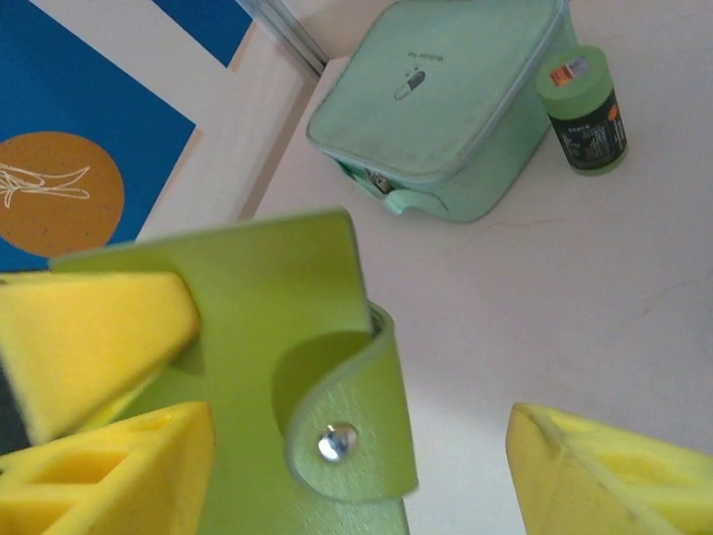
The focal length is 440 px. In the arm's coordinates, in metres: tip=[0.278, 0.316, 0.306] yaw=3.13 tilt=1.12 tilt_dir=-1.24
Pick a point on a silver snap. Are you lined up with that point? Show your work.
Silver snap: pixel (338, 440)
Going straight down, the gripper lands at: (363, 424)
Error right in the image ≈ -0.006 m
Error up in the image ≈ -0.003 m
Image right, in the arm's axes = (cos(yaw), sin(yaw)) = (cos(3.13), sin(3.13)) = (-1.000, 0.012)
Image up, in the arm's axes = (-sin(yaw), cos(yaw)) = (-0.012, -1.000)
Move = error right × image right + error up × image up = -0.006 × (-1.000, 0.012) + (-0.003) × (-0.012, -1.000) = (0.006, 0.003) m
Target = tip + move = (0.278, 0.316) + (0.006, 0.003) = (0.284, 0.319) m
Distance to move = √(0.006² + 0.003²) = 0.007 m
Lined up (within 0.02 m)? 0.007 < 0.02, so yes
